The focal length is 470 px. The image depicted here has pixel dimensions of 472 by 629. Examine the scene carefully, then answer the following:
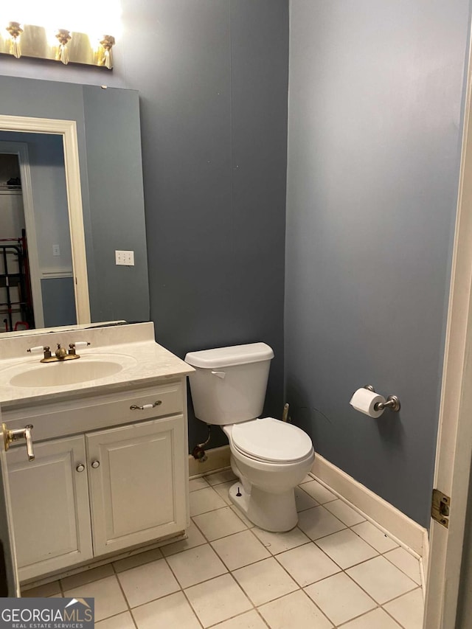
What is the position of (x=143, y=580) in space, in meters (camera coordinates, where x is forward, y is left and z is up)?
(1.85, 0.36, -1.04)

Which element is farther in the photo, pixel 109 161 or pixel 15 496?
pixel 109 161

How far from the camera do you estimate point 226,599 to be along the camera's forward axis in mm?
1752

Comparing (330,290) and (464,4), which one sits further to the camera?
(330,290)

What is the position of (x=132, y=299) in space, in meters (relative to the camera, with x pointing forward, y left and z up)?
(2.27, 0.50, 0.07)

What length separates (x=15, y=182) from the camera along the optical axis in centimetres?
196

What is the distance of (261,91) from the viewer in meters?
2.43

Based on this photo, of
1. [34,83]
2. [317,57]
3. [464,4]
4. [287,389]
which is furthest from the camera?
[287,389]

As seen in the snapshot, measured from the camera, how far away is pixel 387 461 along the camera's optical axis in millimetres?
2088

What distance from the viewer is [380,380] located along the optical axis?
2078 mm

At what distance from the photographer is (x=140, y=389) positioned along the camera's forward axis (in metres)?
1.79

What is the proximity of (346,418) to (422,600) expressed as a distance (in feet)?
2.64

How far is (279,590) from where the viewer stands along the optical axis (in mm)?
1792

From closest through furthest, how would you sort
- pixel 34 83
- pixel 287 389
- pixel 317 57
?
pixel 34 83
pixel 317 57
pixel 287 389

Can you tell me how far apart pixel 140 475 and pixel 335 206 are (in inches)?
58.5

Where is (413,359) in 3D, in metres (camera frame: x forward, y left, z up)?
(1.91, -0.72, -0.18)

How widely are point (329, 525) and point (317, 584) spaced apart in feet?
1.27

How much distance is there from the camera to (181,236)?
2352 millimetres

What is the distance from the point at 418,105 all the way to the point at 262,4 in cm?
110

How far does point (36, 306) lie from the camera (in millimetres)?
2070

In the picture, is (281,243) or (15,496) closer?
(15,496)

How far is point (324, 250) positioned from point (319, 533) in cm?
133

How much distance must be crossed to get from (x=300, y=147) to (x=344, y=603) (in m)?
2.06
